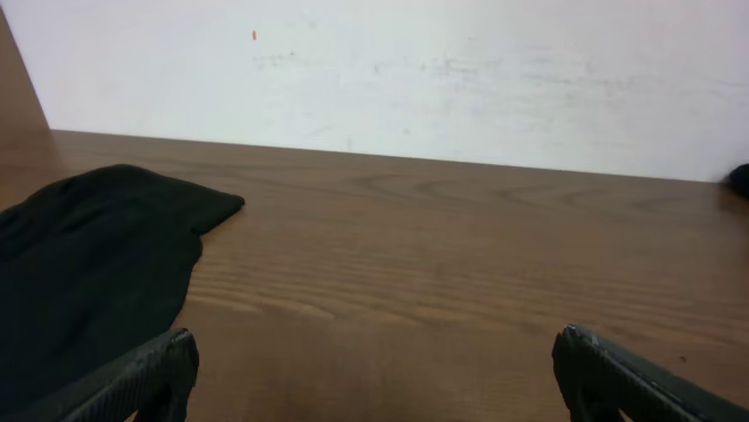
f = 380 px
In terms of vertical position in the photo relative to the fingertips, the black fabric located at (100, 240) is further up.
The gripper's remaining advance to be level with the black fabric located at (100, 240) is 250 millimeters.
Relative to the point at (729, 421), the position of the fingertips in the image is higher.
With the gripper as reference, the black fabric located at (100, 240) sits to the left.
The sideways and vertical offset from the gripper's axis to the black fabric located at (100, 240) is 274 millimeters to the left and 118 millimeters down.
